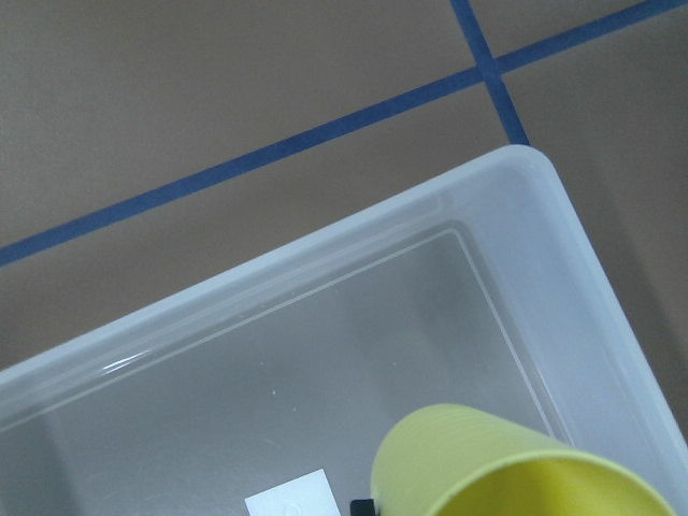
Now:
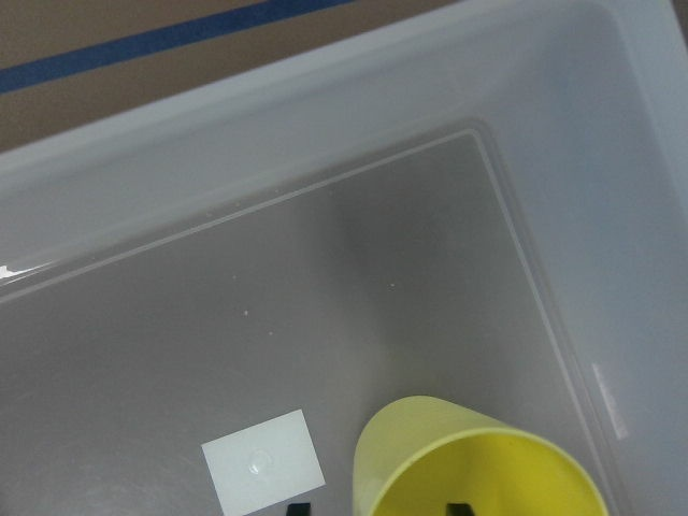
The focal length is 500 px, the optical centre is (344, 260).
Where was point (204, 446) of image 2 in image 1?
[247, 500]
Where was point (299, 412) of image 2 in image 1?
[321, 471]
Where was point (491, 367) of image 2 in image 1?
hidden
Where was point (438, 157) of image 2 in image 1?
[424, 254]
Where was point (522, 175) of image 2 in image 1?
[499, 264]
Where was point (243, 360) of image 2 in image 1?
[274, 430]
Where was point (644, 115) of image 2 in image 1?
[556, 252]
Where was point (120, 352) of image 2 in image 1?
[180, 427]
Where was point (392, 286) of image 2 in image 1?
[392, 364]
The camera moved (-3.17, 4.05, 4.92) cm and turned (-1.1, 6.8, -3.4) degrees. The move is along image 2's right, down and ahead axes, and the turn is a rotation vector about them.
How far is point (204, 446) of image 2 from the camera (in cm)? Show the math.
Match in image 1: (247, 500)
Lens distortion: small
Corrected for the turn = (247, 500) rotated by (1.1, -6.8, 3.4) degrees = (171, 488)
Disparity in y = 488 - 446 = 42 px
Pixels from centre = 488 - 260 = 228 px
Depth = (focal length * move down - pixels from centre * move ahead) / disparity = (500 * 4.05 - 228 * 4.92) / 42 = (2025 - 1121.76) / 42 = 903.24 / 42 = 21.5 cm
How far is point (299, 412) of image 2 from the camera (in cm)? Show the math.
Match in image 1: (321, 471)
Lens distortion: small
Corrected for the turn = (321, 471) rotated by (1.1, -6.8, 3.4) degrees = (249, 459)
Disparity in x = 249 - 299 = -50 px
Pixels from centre = 249 - 344 = -95 px
Depth = (focal length * move right - pixels from centre * move ahead) / disparity = (500 * (-3.17) - (-95) * 4.92) / (-50) = (-1585 - (-467.4)) / (-50) = -1117.6 / (-50) = 22.4 cm
